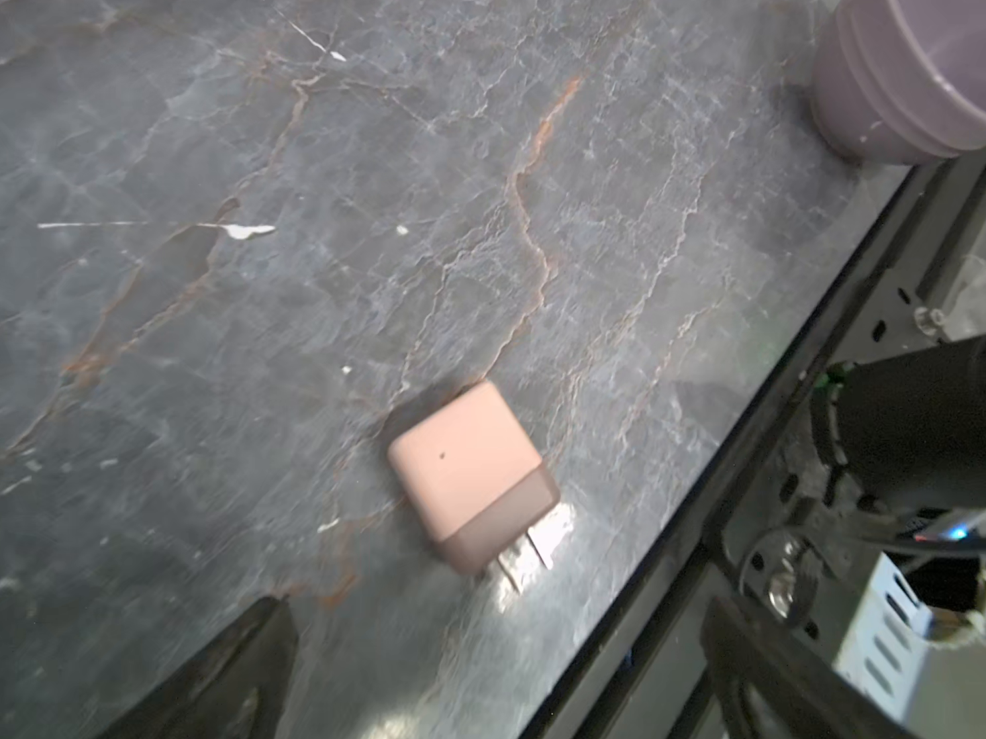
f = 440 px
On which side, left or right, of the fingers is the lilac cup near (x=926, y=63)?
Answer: right
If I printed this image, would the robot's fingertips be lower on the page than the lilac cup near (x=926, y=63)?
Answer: yes
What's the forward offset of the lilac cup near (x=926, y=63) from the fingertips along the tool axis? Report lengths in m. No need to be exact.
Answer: 0.19
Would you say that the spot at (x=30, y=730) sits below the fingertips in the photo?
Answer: yes
